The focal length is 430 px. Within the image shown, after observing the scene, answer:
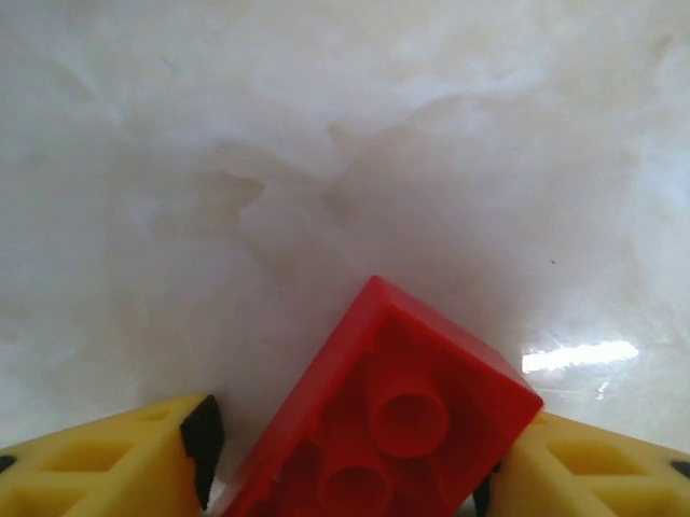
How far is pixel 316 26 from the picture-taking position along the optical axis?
0.253 feet

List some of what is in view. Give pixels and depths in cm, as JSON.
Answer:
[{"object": "upside-down red lego", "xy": [399, 408], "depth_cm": 6.8}]

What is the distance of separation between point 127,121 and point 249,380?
0.190ft

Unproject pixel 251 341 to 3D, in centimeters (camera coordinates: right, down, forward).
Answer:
(-1.8, 1.7, 9.0)

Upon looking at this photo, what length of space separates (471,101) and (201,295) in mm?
66

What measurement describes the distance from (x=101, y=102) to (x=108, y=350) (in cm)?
5.1

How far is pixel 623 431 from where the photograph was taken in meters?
0.096

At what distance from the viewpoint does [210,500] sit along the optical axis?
98 mm

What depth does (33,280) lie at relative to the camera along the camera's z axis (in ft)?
0.284

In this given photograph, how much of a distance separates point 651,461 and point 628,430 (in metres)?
0.039

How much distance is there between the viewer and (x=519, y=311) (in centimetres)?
9.0

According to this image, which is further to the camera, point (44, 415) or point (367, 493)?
point (44, 415)

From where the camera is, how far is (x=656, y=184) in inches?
3.32

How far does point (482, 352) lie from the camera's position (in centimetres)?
7.5

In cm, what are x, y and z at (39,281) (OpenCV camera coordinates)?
(-6.2, 0.4, 8.7)

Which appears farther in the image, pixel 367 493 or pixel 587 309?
pixel 587 309

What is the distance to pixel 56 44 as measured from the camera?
0.077 m
